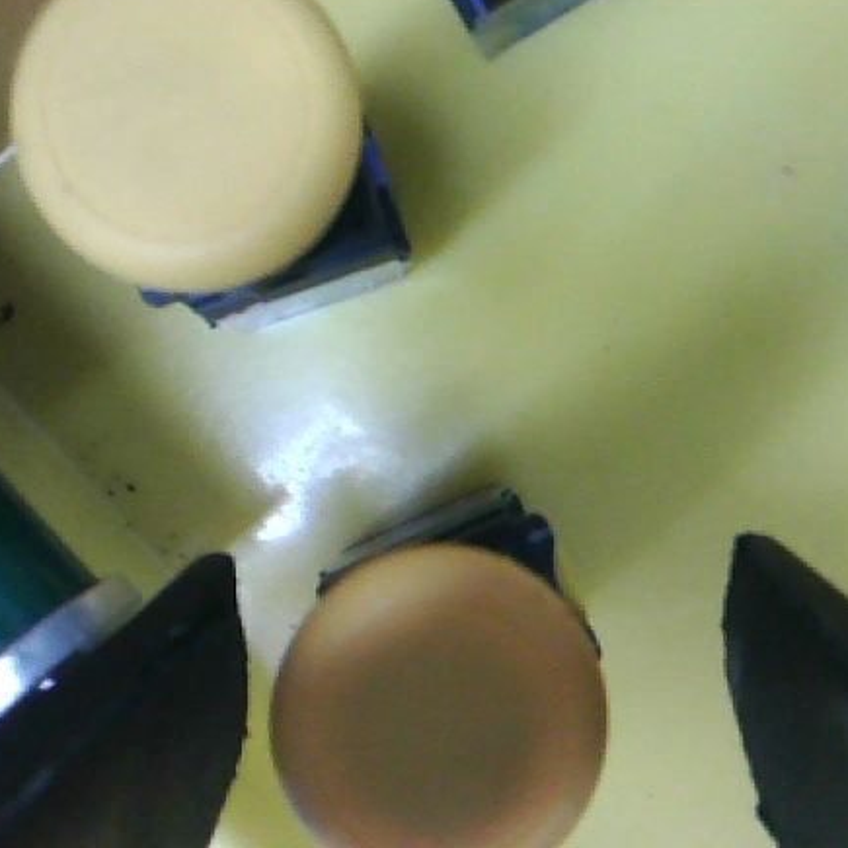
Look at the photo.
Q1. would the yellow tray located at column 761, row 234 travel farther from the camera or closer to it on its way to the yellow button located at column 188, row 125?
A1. closer

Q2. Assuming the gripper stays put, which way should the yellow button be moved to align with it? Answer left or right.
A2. right

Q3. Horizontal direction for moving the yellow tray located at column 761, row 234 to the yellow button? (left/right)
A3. left

